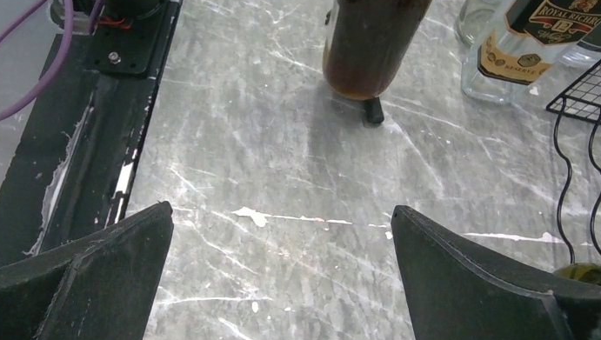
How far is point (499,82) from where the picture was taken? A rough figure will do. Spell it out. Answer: Forty centimetres.
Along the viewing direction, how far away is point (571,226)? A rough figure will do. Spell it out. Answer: Thirty-eight centimetres.
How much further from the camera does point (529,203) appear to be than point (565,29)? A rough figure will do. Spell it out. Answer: Seven centimetres.
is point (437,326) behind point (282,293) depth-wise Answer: No.
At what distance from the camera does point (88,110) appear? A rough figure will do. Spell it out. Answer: Thirty-nine centimetres.
